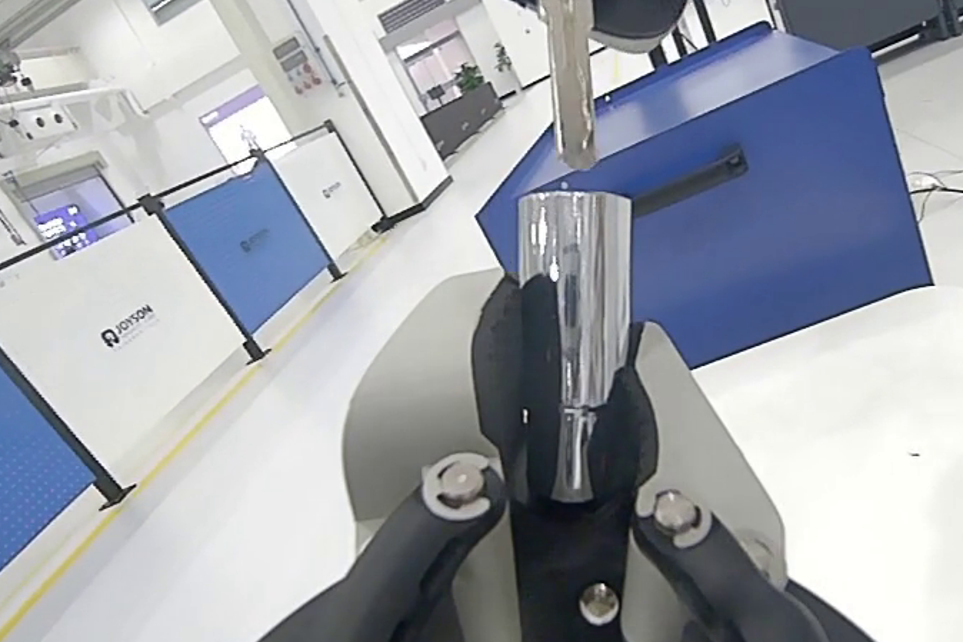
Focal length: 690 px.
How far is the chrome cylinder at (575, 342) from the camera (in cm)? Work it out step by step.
Real size ≈ 5.2 cm
Edges: (575, 192), (575, 501)
Apparent size = 501 − 192 = 309 px
Distance from the camera = focal length × real size / apparent size = 690 × 5.2 / 309 = 11.6 cm
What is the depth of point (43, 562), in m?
2.768
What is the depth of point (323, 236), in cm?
546.3
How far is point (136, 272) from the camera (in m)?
3.687
